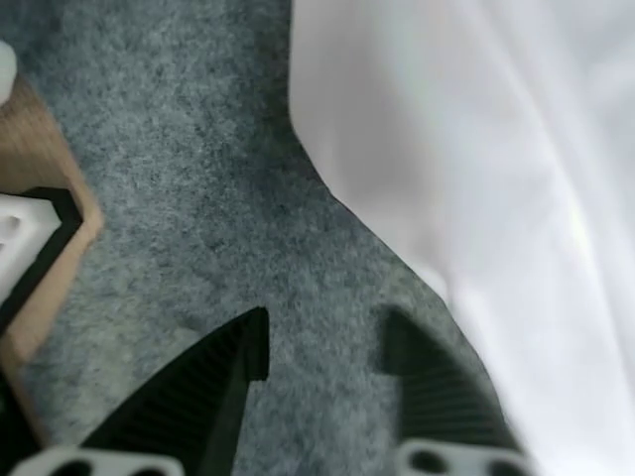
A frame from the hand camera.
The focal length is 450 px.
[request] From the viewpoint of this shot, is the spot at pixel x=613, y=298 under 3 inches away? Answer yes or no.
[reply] No
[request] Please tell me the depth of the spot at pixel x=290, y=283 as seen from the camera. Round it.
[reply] Roughly 7 inches
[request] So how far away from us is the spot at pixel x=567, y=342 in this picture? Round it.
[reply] Roughly 7 inches
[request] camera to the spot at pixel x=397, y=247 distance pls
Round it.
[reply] Roughly 7 inches
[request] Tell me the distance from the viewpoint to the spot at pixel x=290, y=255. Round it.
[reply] Roughly 7 inches
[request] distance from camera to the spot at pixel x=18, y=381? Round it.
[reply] Roughly 7 inches
